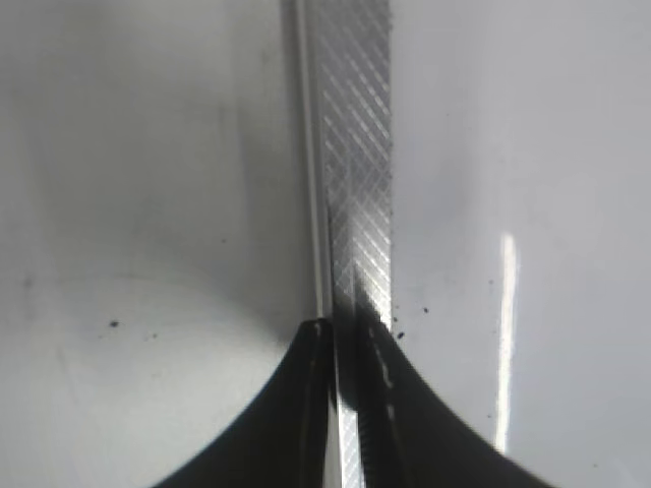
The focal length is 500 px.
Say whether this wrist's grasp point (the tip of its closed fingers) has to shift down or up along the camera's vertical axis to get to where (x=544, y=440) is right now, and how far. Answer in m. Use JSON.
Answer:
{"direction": "down", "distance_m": 0.030}

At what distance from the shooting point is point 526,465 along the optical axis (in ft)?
0.507

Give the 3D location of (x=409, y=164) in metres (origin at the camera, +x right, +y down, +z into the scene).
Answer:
(0.019, -0.014, 0.113)

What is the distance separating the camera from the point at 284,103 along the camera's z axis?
103 mm

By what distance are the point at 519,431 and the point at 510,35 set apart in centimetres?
11.1

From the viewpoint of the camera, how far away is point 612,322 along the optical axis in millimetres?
148

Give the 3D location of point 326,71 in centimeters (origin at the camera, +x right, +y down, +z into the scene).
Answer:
(0.0, -3.1, 9.9)

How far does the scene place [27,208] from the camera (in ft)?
0.318

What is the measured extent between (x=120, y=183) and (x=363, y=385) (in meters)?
0.062

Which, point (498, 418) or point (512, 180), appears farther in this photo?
point (498, 418)

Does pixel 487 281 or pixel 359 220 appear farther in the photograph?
pixel 487 281

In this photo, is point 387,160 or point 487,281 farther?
point 487,281

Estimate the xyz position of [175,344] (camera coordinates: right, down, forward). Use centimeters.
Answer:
(-3.4, 2.6, 11.4)

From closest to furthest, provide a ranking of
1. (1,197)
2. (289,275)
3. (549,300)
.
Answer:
(1,197), (289,275), (549,300)

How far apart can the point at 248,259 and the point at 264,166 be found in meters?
0.021

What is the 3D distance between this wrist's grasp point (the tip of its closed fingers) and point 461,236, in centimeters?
4.5

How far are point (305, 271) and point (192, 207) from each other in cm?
2.9

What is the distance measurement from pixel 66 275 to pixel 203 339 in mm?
32

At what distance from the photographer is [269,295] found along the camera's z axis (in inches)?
4.55

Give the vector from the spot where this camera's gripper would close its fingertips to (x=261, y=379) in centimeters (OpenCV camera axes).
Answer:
(-1.8, 0.2, 0.2)

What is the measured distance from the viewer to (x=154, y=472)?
0.122 m

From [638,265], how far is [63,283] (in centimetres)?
14.8

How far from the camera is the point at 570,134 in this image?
12.4 centimetres

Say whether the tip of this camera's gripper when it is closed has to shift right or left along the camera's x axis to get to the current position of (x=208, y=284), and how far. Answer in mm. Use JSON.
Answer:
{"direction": "left", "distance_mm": 29}

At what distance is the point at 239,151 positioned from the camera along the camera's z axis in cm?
10.4

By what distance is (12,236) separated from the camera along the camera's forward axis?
0.098 m

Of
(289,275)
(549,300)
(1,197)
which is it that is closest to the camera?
(1,197)
